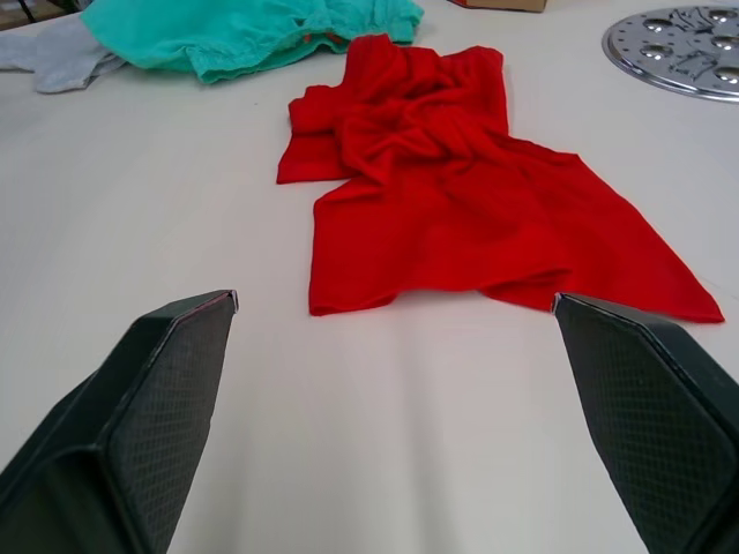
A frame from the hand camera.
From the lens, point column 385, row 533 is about 17.3 cm away.
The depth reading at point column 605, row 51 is 45.0 cm.
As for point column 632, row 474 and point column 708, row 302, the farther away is point column 708, row 302.
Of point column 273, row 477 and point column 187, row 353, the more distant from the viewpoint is point column 273, row 477.
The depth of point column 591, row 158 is 33.2 cm.
